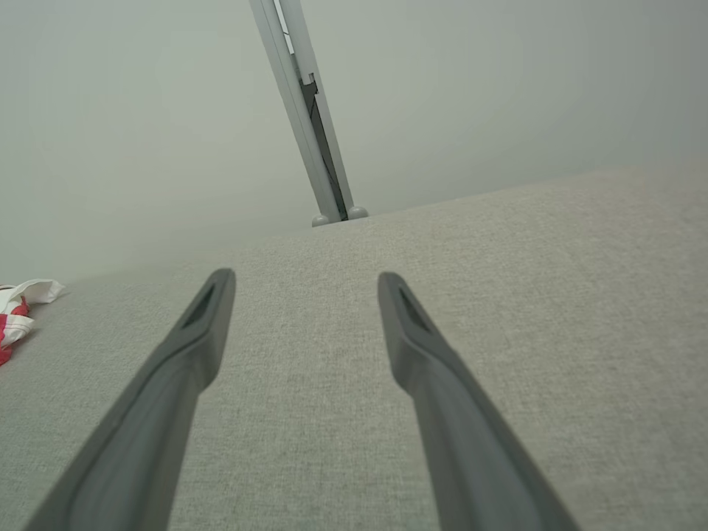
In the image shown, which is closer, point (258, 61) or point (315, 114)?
point (258, 61)

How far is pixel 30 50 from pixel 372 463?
87.4 centimetres

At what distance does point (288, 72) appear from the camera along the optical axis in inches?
23.68

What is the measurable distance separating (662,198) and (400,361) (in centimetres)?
34.2

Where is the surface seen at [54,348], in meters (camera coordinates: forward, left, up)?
(0.338, 0.314, -0.088)

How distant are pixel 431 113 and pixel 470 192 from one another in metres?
0.167

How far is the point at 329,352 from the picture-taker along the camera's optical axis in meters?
0.246

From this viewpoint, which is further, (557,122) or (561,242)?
(557,122)

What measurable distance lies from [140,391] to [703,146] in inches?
34.47

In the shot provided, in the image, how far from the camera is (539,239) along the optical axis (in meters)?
0.303

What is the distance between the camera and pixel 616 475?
6.16 inches

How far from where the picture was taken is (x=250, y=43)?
57.6cm

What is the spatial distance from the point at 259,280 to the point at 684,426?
0.306 m

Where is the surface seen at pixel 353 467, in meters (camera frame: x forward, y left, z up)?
(0.180, 0.000, -0.101)

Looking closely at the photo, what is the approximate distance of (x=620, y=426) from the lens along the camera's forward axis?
0.172m

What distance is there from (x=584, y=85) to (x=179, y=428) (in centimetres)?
73.7

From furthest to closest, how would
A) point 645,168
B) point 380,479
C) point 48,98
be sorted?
1. point 48,98
2. point 645,168
3. point 380,479

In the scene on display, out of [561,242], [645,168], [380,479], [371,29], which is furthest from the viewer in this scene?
[371,29]

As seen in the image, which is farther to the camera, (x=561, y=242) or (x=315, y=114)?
(x=315, y=114)

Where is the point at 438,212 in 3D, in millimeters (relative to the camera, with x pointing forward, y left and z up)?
(386, -87, 55)

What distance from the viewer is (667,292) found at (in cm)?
23.0

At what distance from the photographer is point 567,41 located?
566mm

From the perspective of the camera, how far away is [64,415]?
252 mm
